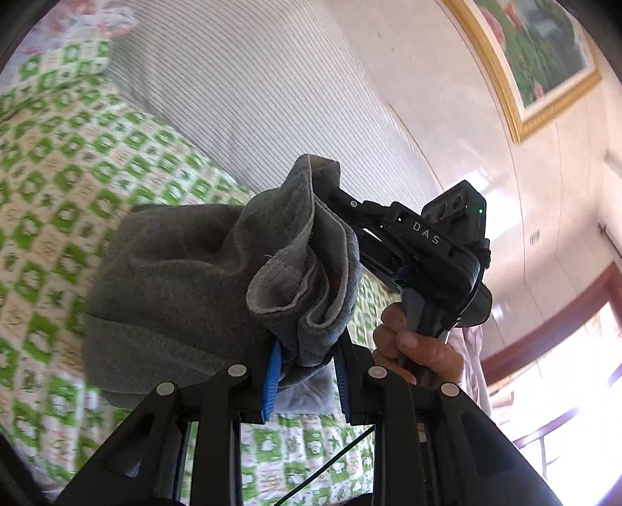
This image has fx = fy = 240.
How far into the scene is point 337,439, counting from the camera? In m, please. ~0.288 metres
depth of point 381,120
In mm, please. ~485 millimetres
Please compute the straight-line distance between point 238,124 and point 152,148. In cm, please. ~18.1 centimetres
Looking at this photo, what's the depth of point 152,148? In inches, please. ~12.6 inches
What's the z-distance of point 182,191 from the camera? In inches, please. ~13.8 inches
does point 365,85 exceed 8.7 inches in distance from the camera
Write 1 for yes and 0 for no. 1
